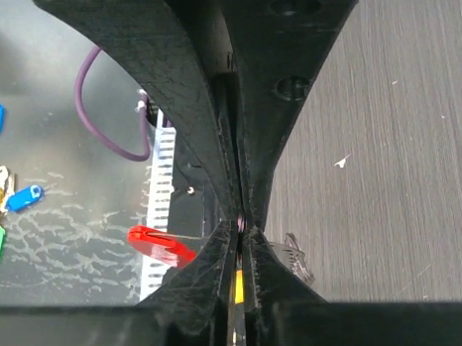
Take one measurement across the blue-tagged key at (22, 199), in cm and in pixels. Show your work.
Real size ≈ 5.0 cm
Opposite edges: (6, 208), (42, 188)
Size in the image = √((42 − 6)² + (208 − 188)²) = 41 px
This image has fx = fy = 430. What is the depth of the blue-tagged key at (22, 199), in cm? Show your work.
Depth = focal length × real size ÷ size in the image = 430 × 5.0 ÷ 41 = 52.4 cm
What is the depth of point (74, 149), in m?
0.557
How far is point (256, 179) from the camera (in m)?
0.133
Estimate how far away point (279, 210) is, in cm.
48.7
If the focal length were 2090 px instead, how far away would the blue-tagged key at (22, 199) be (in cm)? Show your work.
Depth = focal length × real size ÷ size in the image = 2090 × 5.0 ÷ 41 = 254.9 cm
